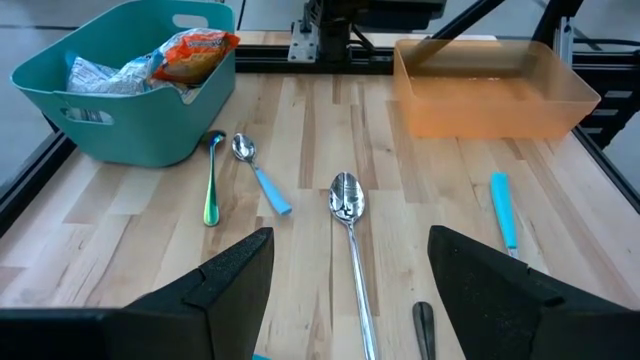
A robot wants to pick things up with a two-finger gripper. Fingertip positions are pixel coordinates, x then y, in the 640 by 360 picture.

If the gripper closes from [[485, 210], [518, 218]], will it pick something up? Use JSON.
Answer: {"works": true}

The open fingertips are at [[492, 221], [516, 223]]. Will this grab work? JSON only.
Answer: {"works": true}

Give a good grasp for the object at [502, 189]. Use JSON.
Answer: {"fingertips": [[481, 206], [522, 215]]}

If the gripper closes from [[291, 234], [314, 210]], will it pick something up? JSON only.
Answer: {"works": false, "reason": "misses"}

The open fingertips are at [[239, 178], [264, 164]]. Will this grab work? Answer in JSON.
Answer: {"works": false, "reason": "misses"}

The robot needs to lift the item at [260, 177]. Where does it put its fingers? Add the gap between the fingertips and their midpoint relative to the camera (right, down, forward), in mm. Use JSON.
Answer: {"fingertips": [[258, 200], [285, 188]], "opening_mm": 36, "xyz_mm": [-61, 14, 388]}

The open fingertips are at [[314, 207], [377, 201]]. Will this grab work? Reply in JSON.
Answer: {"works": true}

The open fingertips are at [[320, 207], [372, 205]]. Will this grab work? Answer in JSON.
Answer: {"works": true}

